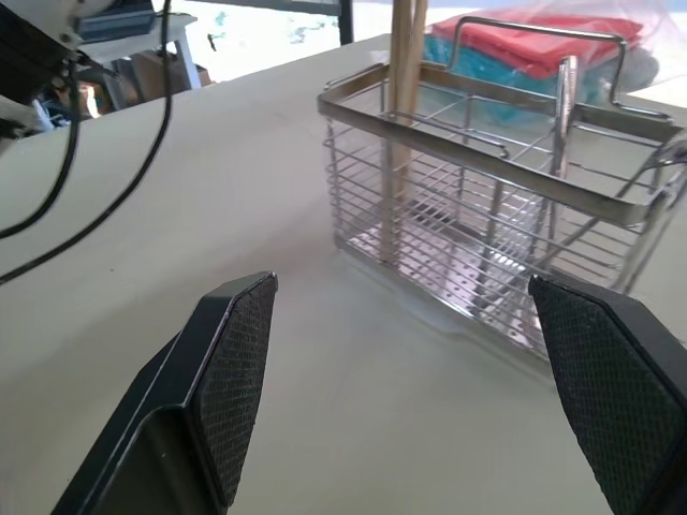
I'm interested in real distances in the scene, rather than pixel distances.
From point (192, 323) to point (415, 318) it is 26 cm.
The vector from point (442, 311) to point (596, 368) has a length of 24 cm.
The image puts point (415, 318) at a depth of 31 cm.
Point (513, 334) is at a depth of 28 cm.
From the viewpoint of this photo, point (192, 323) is 7 cm away.
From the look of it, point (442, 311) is 31 cm from the camera.
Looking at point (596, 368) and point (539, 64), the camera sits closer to point (596, 368).
